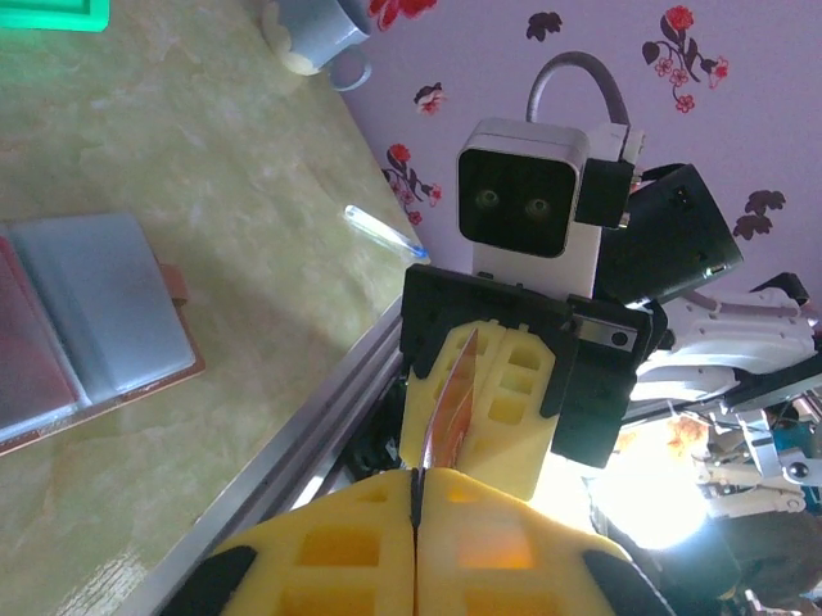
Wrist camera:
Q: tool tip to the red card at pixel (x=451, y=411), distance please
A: 5 centimetres
